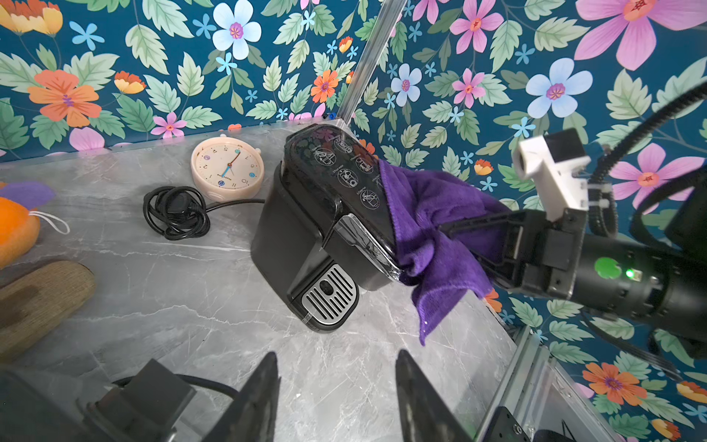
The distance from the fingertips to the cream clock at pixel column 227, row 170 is 442 millimetres.
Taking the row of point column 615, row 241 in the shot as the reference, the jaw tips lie below it.
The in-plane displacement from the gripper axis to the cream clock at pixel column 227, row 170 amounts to 211 millimetres to the left and 38 millimetres down.
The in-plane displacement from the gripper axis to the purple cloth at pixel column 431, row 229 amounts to 88 millimetres to the right and 27 millimetres down.
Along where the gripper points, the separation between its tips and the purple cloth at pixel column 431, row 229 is 152 millimetres.
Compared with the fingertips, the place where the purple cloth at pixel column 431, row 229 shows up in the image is higher.
